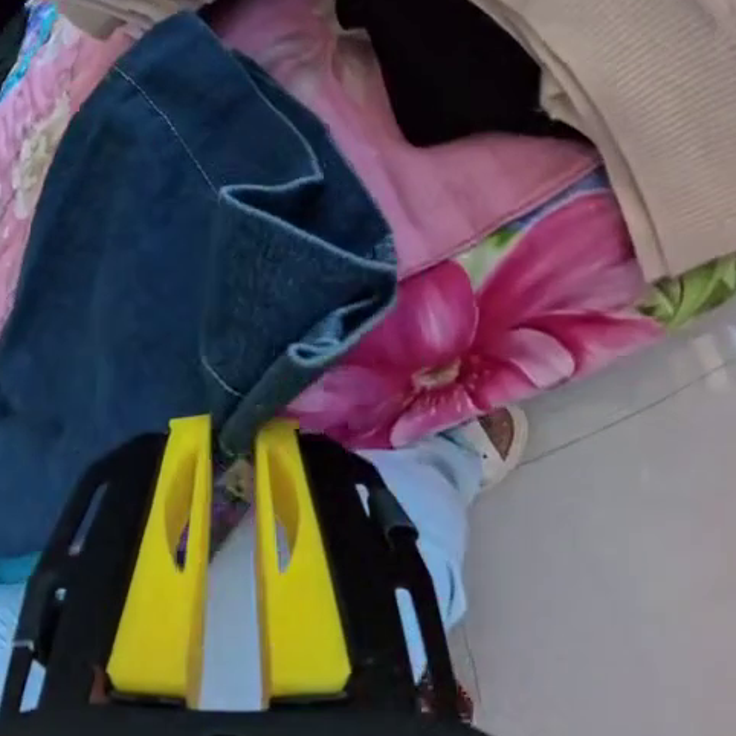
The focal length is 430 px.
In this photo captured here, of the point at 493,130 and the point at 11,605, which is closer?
the point at 493,130

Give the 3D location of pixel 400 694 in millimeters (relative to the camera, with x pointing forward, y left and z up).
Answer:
(54, -8, -48)

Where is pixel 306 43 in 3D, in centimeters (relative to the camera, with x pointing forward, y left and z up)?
(25.0, 2.5, 22.2)

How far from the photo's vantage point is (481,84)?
18.8 cm

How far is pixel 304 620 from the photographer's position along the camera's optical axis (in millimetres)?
63

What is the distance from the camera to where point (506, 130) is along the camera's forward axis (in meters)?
0.203

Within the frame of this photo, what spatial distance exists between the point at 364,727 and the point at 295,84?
31.0 centimetres

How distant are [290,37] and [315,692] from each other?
0.350 meters

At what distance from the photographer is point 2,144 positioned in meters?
0.519

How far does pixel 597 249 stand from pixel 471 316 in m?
0.076

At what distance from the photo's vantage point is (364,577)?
73 mm

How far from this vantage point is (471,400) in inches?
10.44

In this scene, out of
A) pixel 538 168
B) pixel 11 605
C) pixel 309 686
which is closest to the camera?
pixel 309 686

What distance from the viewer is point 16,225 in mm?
457

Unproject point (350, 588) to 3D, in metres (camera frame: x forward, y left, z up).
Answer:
(0.070, 0.001, -0.039)

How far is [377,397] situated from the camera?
0.837 feet

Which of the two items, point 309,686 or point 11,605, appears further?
point 11,605

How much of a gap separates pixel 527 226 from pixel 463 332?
0.064 m

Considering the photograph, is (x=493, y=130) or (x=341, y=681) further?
(x=493, y=130)

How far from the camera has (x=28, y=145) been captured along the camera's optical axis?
0.471 m

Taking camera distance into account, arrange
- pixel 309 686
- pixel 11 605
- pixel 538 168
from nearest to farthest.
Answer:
pixel 309 686 → pixel 538 168 → pixel 11 605

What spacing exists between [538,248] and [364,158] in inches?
4.09
